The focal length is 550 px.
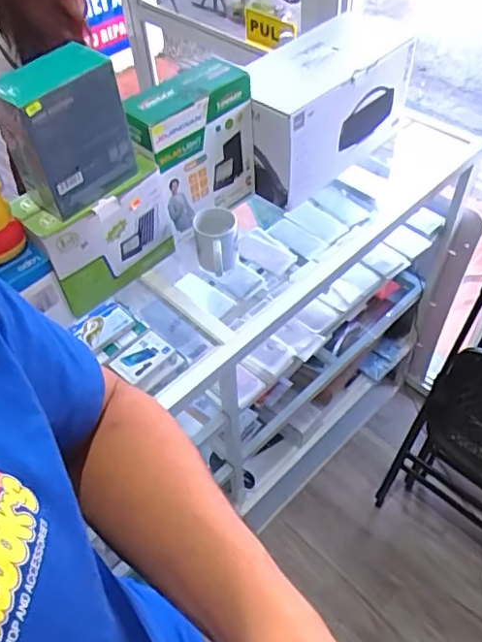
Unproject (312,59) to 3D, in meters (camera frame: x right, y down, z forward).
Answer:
(0.136, -0.498, 1.033)

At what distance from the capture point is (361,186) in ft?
5.109

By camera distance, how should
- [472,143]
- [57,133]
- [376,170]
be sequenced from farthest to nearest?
[376,170], [472,143], [57,133]

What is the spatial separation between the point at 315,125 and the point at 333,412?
0.909 meters

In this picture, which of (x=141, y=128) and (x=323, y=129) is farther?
(x=323, y=129)

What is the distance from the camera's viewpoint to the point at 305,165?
1070 mm

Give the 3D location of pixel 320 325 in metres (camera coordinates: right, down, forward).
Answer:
(0.182, 0.009, 1.258)

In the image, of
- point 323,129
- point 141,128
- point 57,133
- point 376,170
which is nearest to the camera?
point 57,133

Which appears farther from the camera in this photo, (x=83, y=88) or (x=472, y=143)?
(x=472, y=143)

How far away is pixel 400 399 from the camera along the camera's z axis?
2.090 m

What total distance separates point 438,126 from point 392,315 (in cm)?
62.7

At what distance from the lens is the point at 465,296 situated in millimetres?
2287

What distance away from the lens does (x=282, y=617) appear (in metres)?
0.241

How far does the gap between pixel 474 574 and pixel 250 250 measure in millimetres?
1193

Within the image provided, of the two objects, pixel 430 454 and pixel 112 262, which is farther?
pixel 430 454

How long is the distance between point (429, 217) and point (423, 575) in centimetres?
111.2

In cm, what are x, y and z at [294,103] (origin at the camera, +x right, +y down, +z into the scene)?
(11.5, -47.2, 117.8)

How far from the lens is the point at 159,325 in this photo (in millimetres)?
1234

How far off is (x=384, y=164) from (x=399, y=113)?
0.215m

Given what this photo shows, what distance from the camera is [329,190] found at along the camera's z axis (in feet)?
4.891

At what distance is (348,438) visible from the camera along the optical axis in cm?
191.2

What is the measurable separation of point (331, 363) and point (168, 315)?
0.513 m

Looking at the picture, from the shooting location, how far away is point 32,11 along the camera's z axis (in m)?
1.499
